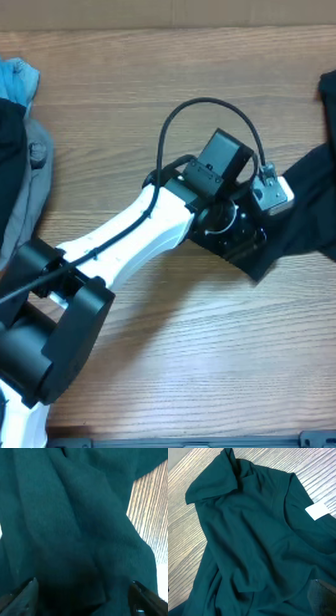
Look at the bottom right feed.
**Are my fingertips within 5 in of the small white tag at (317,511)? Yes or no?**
no

